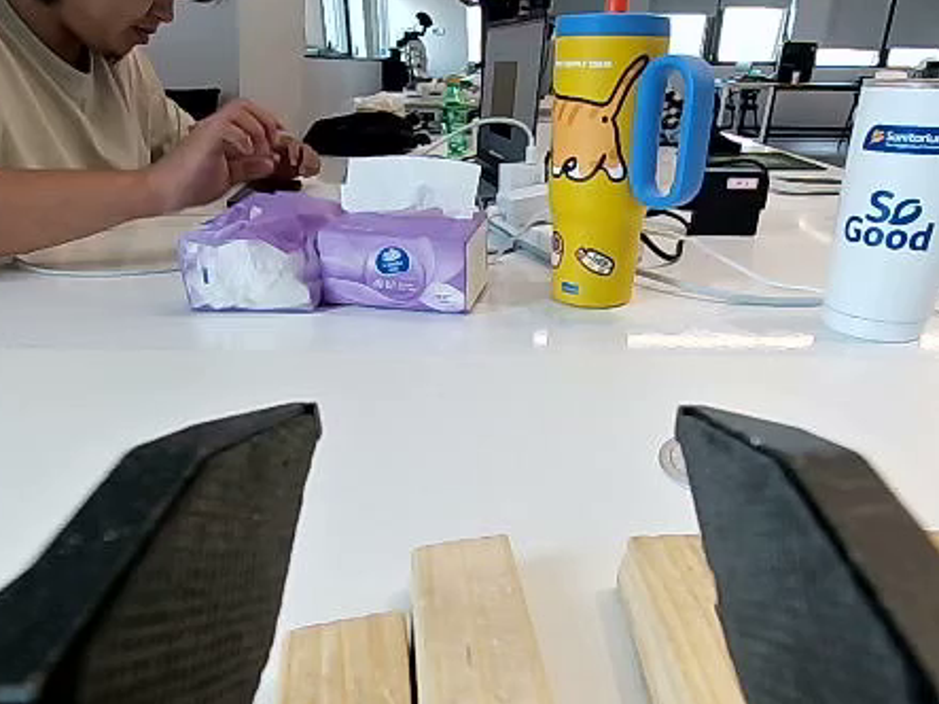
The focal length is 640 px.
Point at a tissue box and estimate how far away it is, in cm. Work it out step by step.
Position in the image: (384, 259)
Edges: (402, 215), (402, 308)
Size in pixels = 308 − 215 = 93 px
Actual size ≈ 7.2 cm
Depth = focal length × actual size ÷ size in pixels = 640 × 7.2 ÷ 93 = 49.5 cm
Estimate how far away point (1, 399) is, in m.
0.36
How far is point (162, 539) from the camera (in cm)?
5.9
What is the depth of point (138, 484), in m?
0.07
